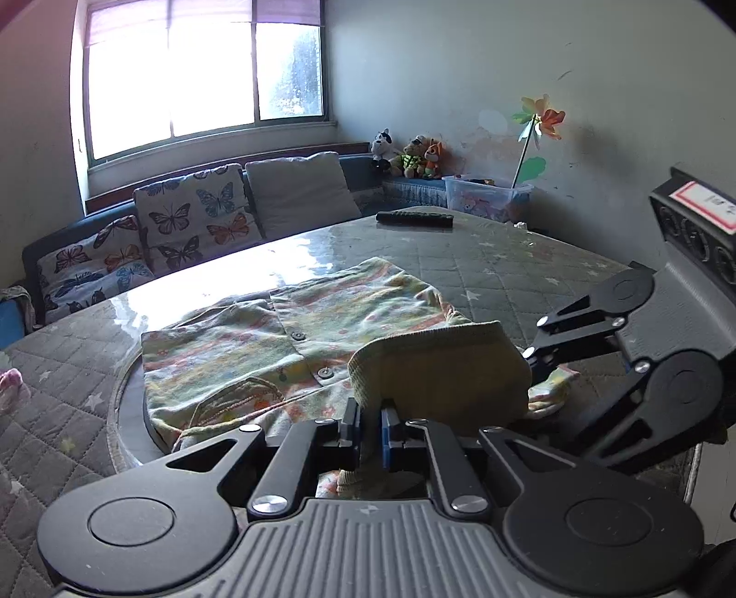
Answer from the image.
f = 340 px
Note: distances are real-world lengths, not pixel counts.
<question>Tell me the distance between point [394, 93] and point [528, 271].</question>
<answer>221.8 centimeters.</answer>
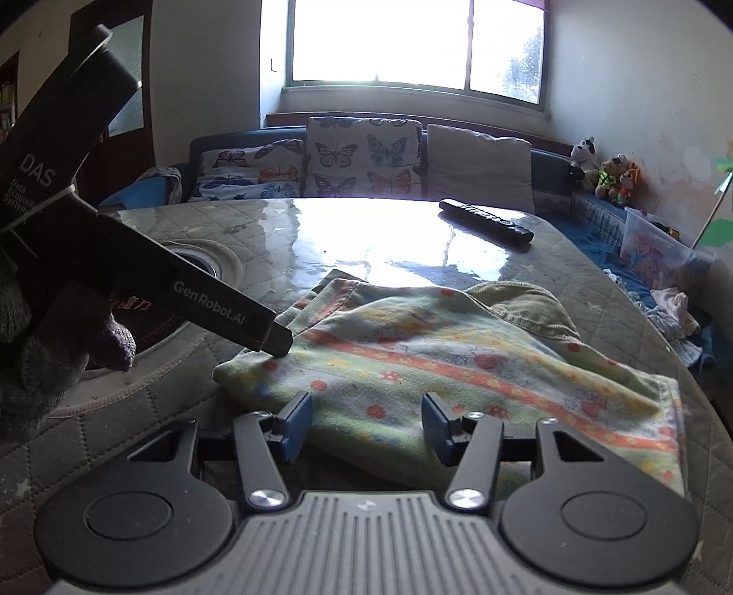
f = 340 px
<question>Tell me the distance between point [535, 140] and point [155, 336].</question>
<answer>245.8 centimeters.</answer>
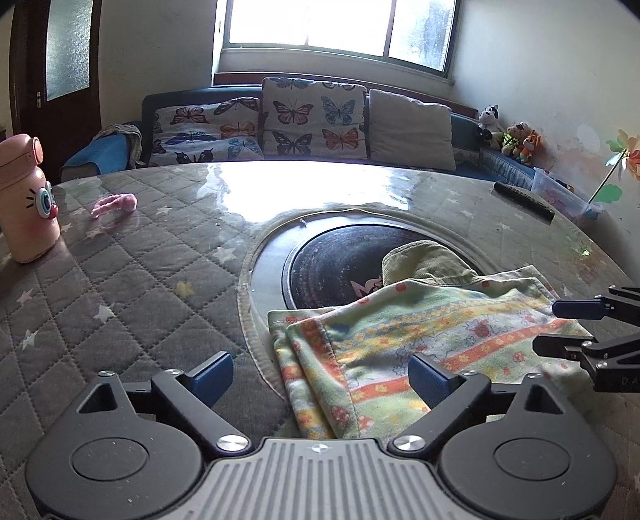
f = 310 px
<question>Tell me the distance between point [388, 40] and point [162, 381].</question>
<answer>298.4 centimeters.</answer>
